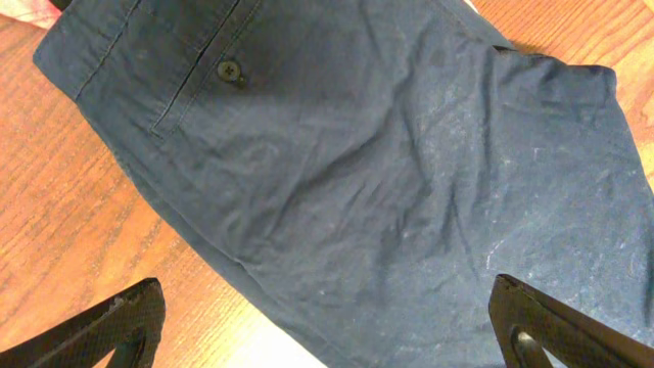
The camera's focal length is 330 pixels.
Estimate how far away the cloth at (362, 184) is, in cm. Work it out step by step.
Actual size ≈ 39.8 cm
Opposite edges: (135, 184), (647, 184)
Apparent size = 647 - 135 = 512 px
Depth = focal length × actual size / apparent size = 330 × 39.8 / 512 = 25.7 cm
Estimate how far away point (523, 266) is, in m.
0.258
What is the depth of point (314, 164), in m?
0.249
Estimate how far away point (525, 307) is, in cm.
7.9
